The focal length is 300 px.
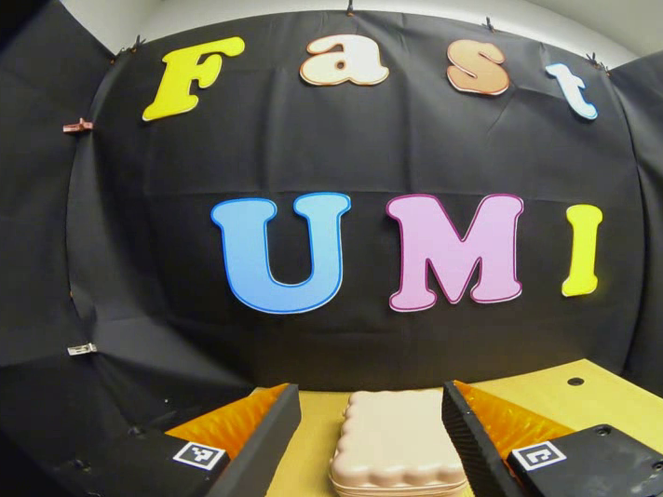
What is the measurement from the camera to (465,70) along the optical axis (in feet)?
2.174

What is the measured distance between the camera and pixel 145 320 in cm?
72.1

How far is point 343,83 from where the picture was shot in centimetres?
68.1

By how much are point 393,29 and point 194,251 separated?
918 millimetres

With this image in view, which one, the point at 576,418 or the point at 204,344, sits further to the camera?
the point at 204,344

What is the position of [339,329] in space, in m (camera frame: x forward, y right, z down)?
(0.729, 0.015, 0.230)

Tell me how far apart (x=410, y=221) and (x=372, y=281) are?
0.601ft

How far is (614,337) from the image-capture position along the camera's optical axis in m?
0.656

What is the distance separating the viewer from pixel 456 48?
66.0 centimetres

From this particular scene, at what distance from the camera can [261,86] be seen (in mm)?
675

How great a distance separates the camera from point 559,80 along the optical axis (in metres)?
0.642

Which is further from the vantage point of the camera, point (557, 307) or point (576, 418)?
point (557, 307)

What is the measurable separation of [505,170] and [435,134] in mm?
215

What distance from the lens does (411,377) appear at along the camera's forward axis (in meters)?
0.735

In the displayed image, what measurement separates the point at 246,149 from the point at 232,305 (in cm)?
44.0

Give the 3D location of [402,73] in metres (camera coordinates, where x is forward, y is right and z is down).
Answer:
(0.673, 0.170, -0.543)

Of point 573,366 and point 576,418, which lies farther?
point 573,366

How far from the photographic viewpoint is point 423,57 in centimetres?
67.0

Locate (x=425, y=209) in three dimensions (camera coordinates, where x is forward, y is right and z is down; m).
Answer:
(0.682, 0.218, -0.104)

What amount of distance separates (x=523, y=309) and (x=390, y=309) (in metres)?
0.375

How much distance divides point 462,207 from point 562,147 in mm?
430
